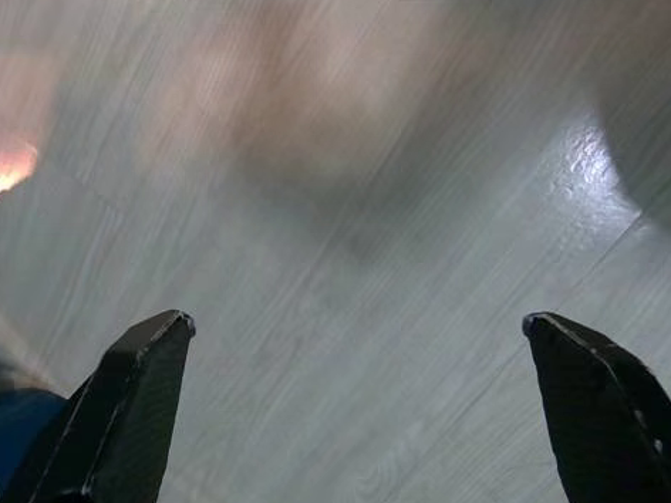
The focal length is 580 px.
Operator: Say the depth of the spot at column 20, row 486. (in inches) Format: JSON
Robot: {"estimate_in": 2.6}
Operator: Determine whether the spot at column 121, row 415 or the pale wooden floor located at column 395, row 111 is closer to the camera. Format: JSON
Robot: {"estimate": "spot at column 121, row 415"}
Operator: Say how far the spot at column 121, row 415 is from the pale wooden floor located at column 395, row 111. (in inches) Format: JSON
Robot: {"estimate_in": 16.7}
Operator: Work out how far the spot at column 226, row 361 is from the camera's viewpoint. (in inches) Format: JSON
Robot: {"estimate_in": 21.9}
Operator: How far from the camera would you say the spot at column 53, row 382 is in inches? Format: JSON
Robot: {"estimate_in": 24.3}
Operator: Give me the depth of the spot at column 430, row 178. (in inches) Format: JSON
Robot: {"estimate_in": 18.7}
Operator: What's the z-distance of the spot at column 630, row 381 from the camera in inches? Format: JSON
Robot: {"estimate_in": 3.3}
Operator: Please tell me the depth of the spot at column 306, row 211 as seen from the camera. (in inches) Format: JSON
Robot: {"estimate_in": 20.0}
